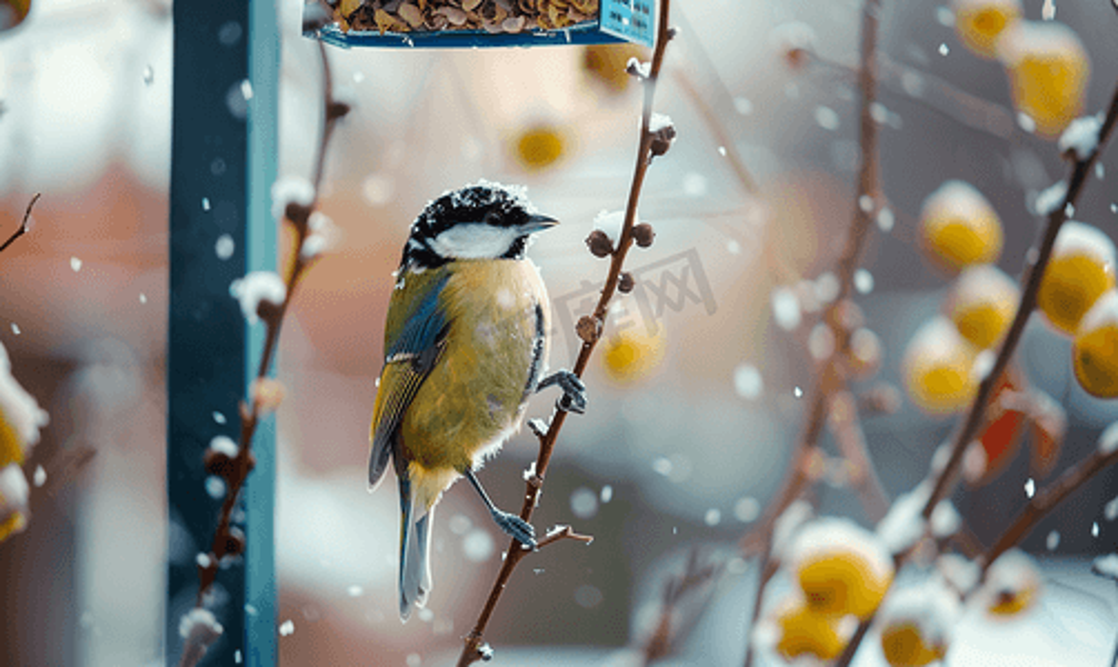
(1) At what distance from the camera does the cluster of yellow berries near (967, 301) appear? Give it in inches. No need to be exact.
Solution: 15 inches
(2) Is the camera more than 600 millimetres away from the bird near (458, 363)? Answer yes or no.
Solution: no
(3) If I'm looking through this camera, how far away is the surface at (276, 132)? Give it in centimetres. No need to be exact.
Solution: 41 centimetres
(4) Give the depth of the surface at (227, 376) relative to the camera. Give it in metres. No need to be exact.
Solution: 0.40 metres
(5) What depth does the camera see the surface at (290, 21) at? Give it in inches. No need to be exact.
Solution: 16 inches
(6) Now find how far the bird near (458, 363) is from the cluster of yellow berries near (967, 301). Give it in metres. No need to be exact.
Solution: 0.16 metres
